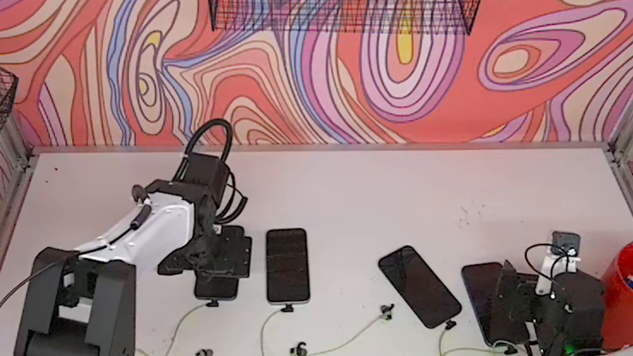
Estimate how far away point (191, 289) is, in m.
1.025
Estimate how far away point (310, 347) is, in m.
0.962
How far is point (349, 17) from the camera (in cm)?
105.8
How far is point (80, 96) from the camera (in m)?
1.173
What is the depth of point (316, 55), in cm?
111.3
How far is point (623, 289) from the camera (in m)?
0.863
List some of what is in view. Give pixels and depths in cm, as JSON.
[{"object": "blue-cased smartphone", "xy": [481, 280], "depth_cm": 103.7}, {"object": "black smartphone", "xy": [431, 301], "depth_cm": 101.6}, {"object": "grey-edged smartphone", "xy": [286, 248], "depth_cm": 107.5}]
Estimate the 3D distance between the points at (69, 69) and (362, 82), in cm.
53.1
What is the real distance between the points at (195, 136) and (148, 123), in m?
0.385
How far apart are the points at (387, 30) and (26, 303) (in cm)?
76.8
